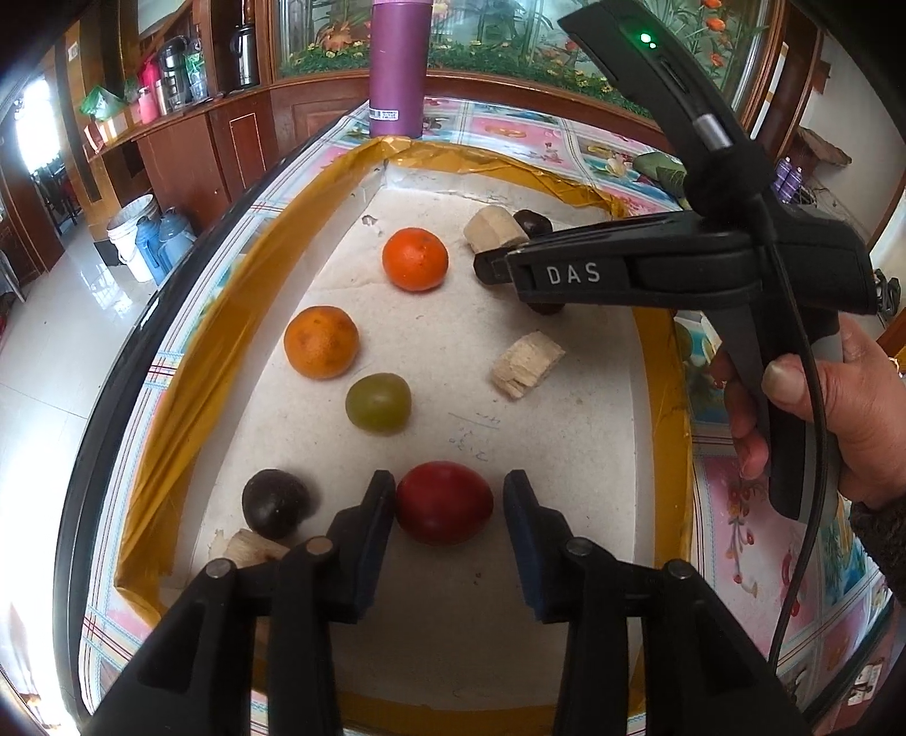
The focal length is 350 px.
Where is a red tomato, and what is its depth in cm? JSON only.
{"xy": [445, 501], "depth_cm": 10.2}
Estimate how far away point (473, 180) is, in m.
0.219
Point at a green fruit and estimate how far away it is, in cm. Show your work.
Location: (379, 402)
Edge pixels: (345, 403), (411, 403)
Span in the image = 411 - 345 = 66 px
True span ≈ 2.5 cm
Distance = focal length × true span / span in the image = 350 × 2.5 / 66 = 13.3 cm
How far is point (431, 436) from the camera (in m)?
0.141
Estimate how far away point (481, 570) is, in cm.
11.6
